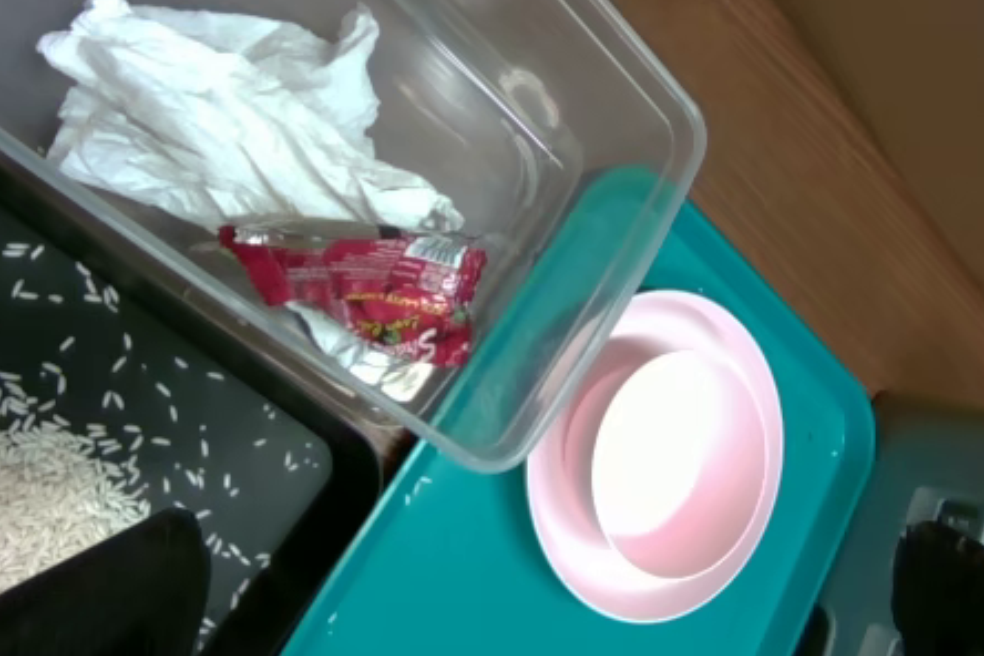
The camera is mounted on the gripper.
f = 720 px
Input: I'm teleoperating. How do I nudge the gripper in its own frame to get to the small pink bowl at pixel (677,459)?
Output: 7.3 centimetres right, 20.7 centimetres down and 27.5 centimetres forward.
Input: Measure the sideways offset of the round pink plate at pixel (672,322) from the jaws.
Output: 6.8 centimetres right.
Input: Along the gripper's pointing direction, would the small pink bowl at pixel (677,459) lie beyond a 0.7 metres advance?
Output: no
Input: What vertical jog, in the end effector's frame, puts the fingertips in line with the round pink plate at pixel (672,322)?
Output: 12.9 centimetres down.
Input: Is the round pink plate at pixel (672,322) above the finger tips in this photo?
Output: Yes.
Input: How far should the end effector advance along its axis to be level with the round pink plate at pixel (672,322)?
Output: Approximately 30.3 centimetres.
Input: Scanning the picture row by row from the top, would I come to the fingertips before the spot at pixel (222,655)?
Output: Yes.
